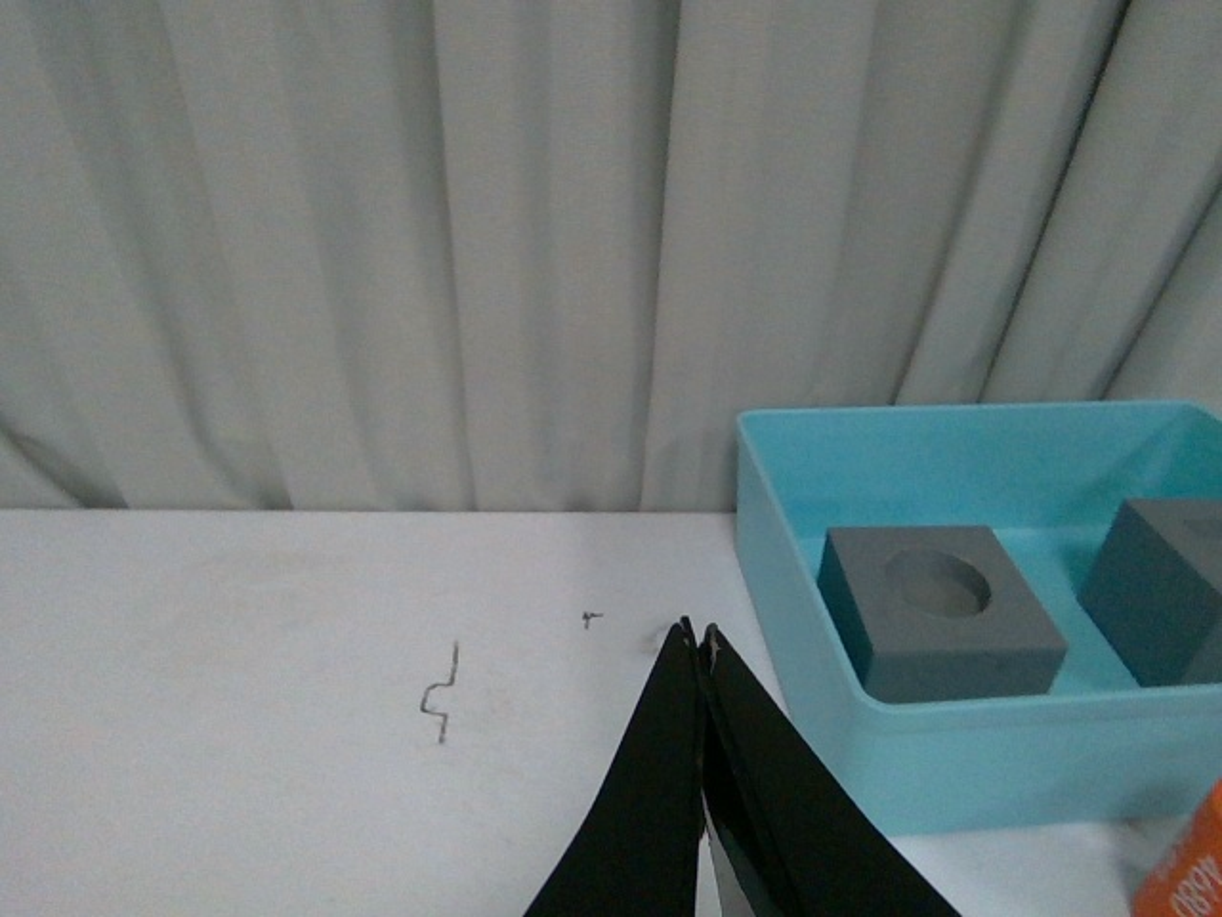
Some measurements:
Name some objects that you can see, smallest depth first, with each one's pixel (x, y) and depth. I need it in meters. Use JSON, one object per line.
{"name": "gray foam block", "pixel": [936, 612], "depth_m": 0.381}
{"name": "gray foam block", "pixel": [1154, 587], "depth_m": 0.416}
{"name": "gray curtain", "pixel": [461, 255], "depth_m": 0.434}

